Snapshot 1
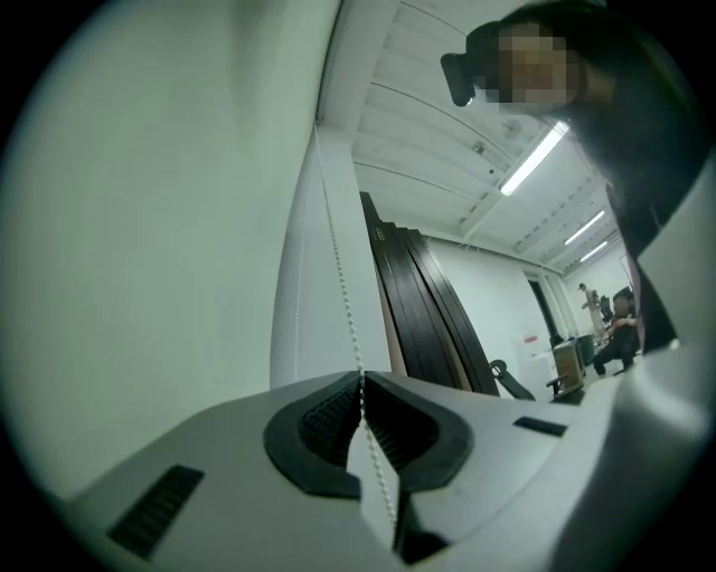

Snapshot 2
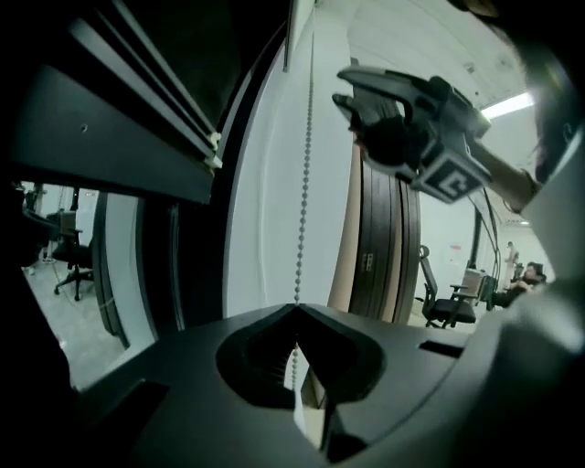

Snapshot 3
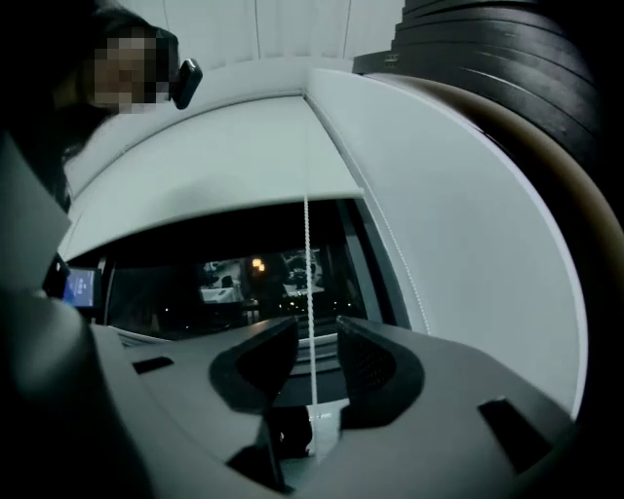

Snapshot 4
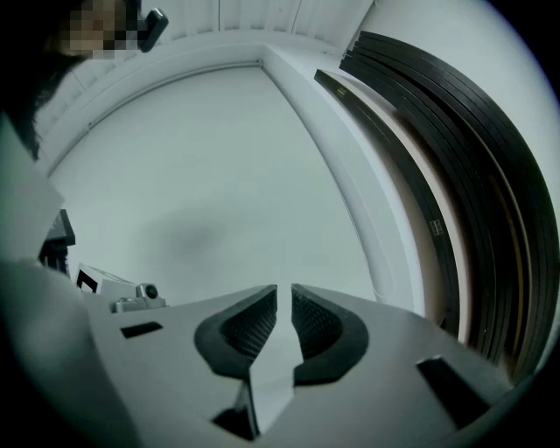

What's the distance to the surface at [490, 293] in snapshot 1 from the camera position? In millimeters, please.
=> approx. 2296mm
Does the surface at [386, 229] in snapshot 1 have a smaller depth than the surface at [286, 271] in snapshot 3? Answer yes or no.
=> no
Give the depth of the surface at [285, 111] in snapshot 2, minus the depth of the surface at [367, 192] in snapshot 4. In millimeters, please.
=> -213mm
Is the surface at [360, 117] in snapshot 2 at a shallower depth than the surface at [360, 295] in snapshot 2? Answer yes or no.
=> yes
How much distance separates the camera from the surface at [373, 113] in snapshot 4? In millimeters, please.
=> approx. 362mm
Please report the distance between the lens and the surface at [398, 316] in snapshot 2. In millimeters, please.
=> approx. 589mm
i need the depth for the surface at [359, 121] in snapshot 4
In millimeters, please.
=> approx. 436mm
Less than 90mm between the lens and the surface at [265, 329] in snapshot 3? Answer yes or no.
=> yes
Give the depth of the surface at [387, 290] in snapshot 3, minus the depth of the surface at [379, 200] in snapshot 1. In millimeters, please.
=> -1607mm
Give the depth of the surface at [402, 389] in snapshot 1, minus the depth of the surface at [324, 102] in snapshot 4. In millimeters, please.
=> -403mm
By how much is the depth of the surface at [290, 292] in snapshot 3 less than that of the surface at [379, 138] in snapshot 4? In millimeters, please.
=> 106mm
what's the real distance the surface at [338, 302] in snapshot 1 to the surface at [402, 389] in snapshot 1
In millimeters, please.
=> approx. 244mm
